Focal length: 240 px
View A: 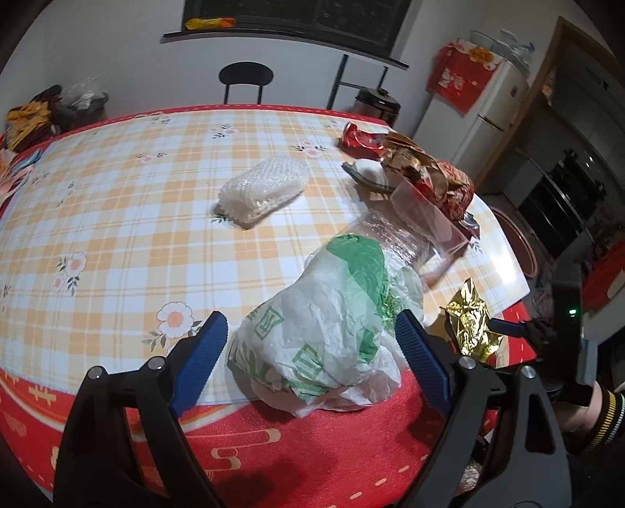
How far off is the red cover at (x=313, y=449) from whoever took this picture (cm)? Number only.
16.2
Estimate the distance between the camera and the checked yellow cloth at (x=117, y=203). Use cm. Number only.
26.5
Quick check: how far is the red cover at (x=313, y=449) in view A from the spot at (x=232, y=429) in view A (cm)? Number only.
7.4
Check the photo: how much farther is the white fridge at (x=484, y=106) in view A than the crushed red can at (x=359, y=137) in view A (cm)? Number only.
60.3
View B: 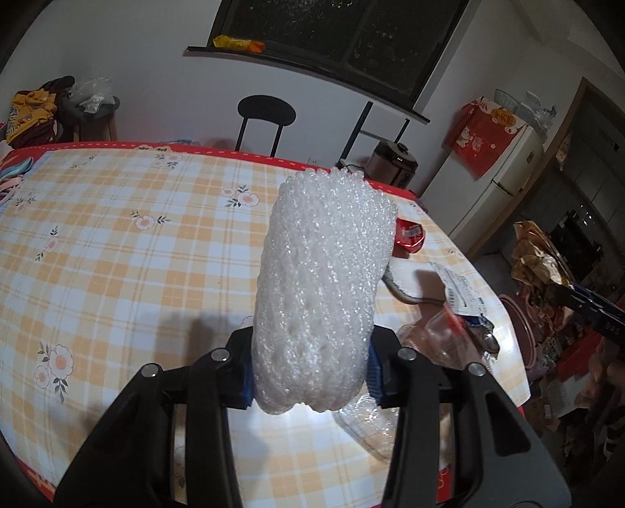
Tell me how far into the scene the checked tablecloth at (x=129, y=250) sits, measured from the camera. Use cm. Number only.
24.8
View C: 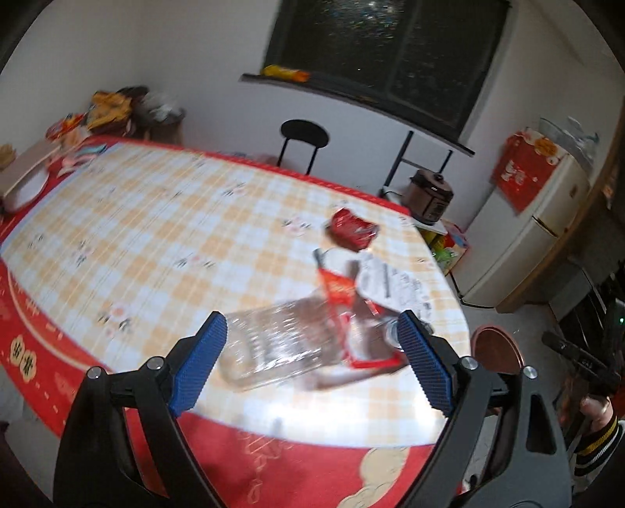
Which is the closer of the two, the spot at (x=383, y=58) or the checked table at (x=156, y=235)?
checked table at (x=156, y=235)
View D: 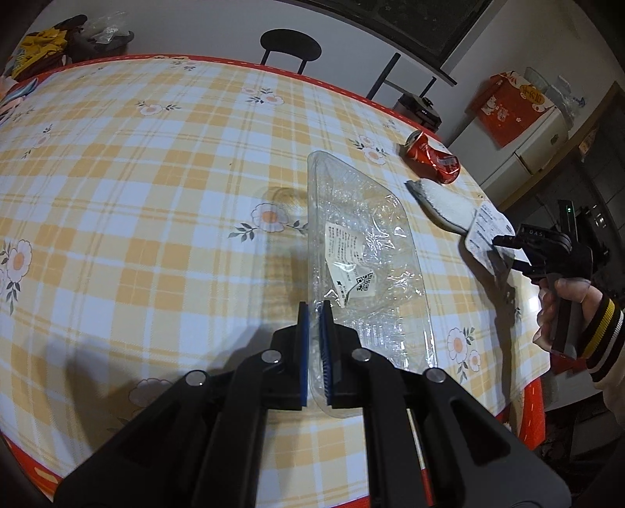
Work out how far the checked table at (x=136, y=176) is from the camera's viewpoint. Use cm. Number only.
16.5
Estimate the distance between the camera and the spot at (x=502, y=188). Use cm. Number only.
132.5
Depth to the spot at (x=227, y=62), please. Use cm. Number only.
34.9
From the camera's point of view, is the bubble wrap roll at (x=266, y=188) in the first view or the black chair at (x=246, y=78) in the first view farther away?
black chair
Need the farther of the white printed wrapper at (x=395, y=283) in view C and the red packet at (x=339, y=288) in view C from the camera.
white printed wrapper
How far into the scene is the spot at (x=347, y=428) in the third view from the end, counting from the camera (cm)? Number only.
20.2
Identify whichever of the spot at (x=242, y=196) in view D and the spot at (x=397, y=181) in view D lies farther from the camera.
spot at (x=397, y=181) in view D
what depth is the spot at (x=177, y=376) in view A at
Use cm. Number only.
6.5
